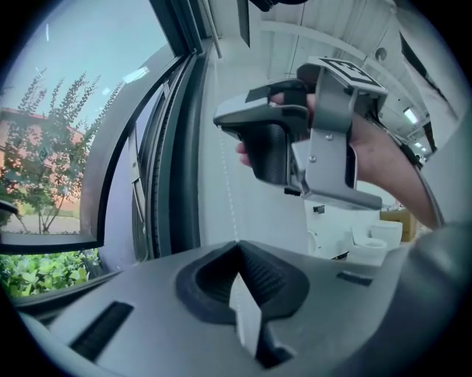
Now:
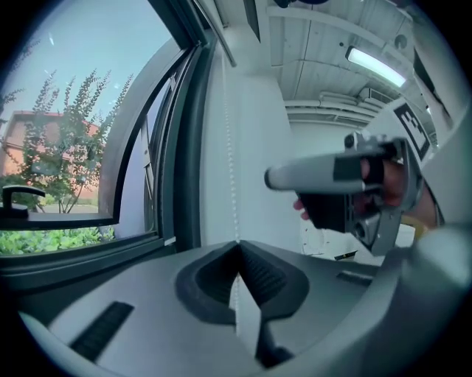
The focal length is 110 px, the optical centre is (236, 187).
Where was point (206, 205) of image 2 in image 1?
[207, 225]
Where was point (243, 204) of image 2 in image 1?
[249, 221]
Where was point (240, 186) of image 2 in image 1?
[245, 202]
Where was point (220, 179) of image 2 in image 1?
[221, 195]
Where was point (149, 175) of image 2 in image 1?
[138, 192]
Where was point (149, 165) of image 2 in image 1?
[138, 180]
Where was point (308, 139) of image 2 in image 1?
hidden
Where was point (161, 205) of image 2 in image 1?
[157, 229]
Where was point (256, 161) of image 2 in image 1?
hidden
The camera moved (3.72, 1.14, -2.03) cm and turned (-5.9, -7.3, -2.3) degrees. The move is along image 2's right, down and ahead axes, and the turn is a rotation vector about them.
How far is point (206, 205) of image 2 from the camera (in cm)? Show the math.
In image 1: (207, 225)
Lens distortion: small
Corrected for the turn = (207, 225) rotated by (5.9, 7.3, 2.3) degrees = (221, 211)
Parallax in x = 221 - 206 = 15 px
Pixels from centre = 221 - 236 = -15 px
Depth = (focal length * move right - pixels from centre * move ahead) / parallax = (110 * 3.72 - (-15) * (-2.03)) / 15 = (409.2 - 30.45) / 15 = 378.75 / 15 = 25.2 cm
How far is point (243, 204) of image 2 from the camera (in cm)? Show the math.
In image 1: (249, 221)
Lens distortion: small
Corrected for the turn = (249, 221) rotated by (5.9, 7.3, 2.3) degrees = (262, 210)
Parallax in x = 262 - 243 = 19 px
Pixels from centre = 262 - 236 = 26 px
Depth = (focal length * move right - pixels from centre * move ahead) / parallax = (110 * 3.72 - 26 * (-2.03)) / 19 = (409.2 - (-52.78)) / 19 = 461.98 / 19 = 24.3 cm
